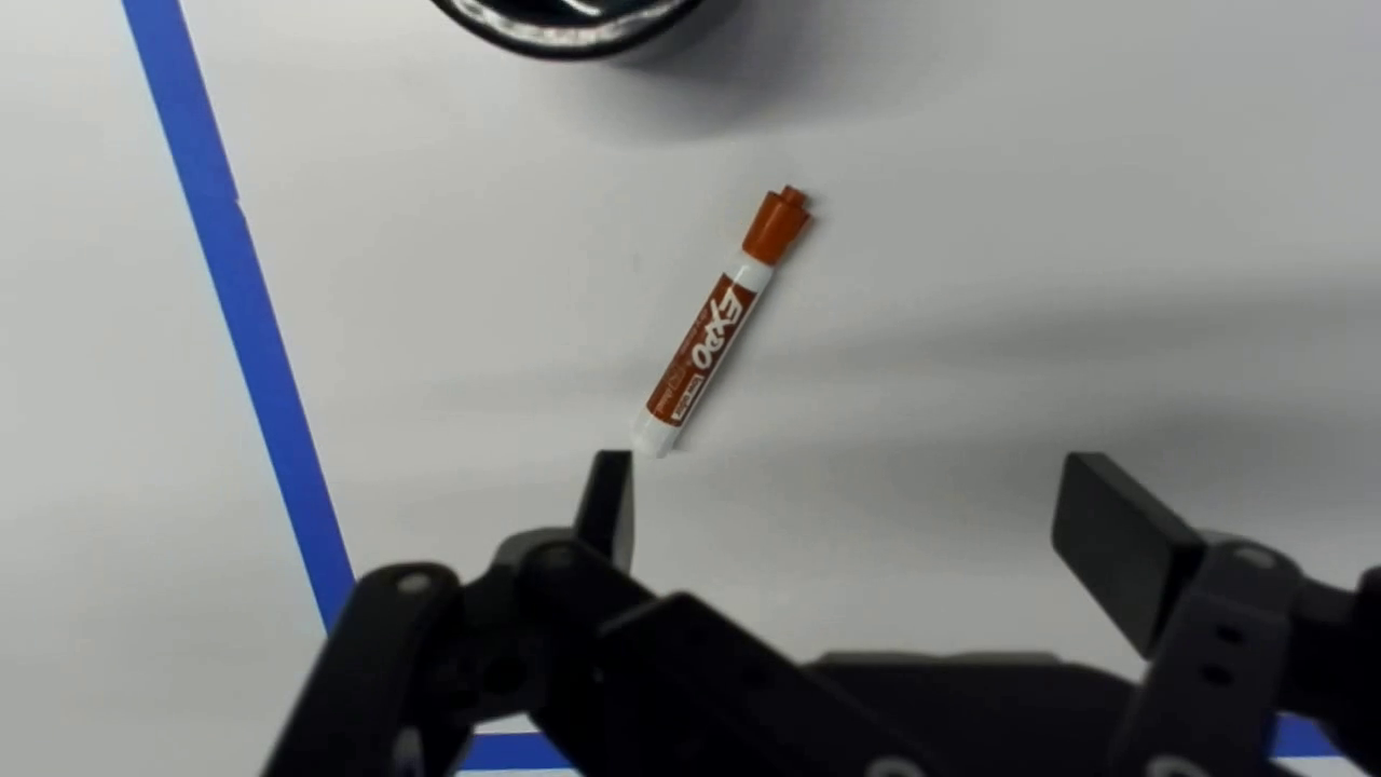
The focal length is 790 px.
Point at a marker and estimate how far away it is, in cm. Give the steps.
Pixel: (783, 217)
Opposite edges: (640, 453), (798, 191)
Apparent span = sqrt((798 - 640)^2 + (453 - 191)^2) = 306 px
Real span ≈ 12.5 cm
Distance = focal length * real span / apparent span = 790 * 12.5 / 306 = 32.3 cm
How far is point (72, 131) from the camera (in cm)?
32.4
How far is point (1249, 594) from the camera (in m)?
0.11
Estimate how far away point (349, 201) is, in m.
0.32
